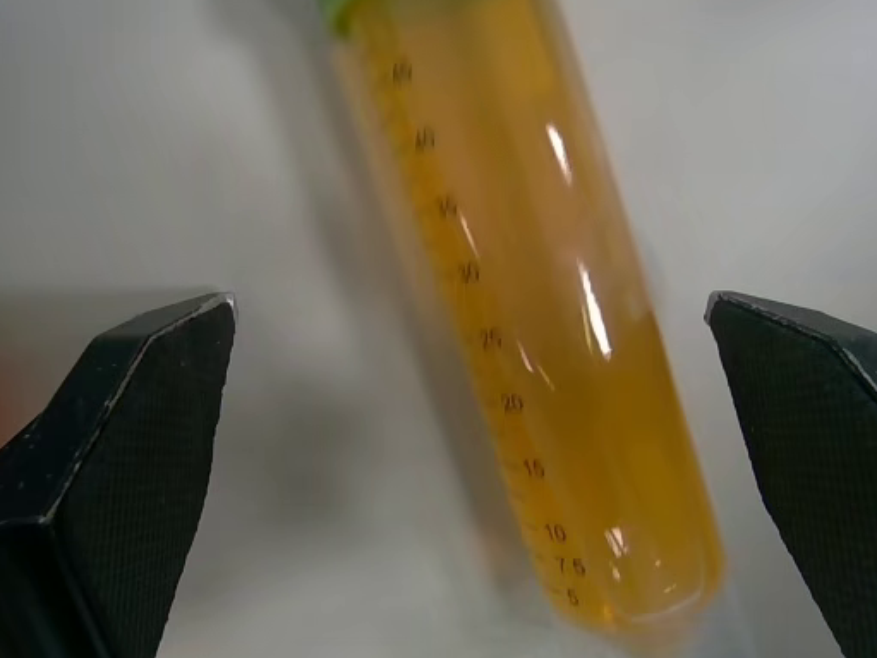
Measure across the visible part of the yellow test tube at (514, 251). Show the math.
Real size ≈ 2.9 cm
Endpoints: (434, 277), (624, 218)
Size in pixels = √((624 − 434)² + (277 − 218)²) = 199 px
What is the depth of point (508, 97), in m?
0.089
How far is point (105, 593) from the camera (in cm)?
6.2
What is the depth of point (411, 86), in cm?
9.1
